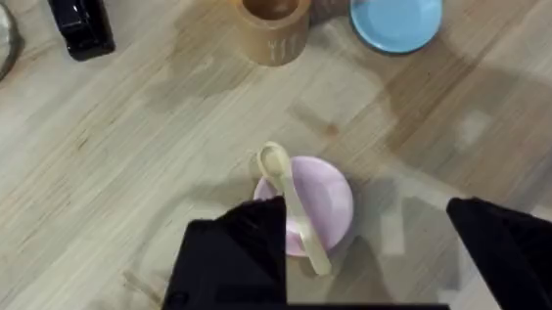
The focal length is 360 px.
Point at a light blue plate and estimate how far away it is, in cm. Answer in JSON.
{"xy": [397, 23], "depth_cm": 31.4}
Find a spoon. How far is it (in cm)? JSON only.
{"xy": [273, 157], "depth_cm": 28.2}
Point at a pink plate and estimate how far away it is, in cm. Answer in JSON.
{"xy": [323, 189], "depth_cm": 29.0}
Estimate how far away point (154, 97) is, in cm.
30.2
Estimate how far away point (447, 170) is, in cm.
30.1
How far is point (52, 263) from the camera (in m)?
0.279
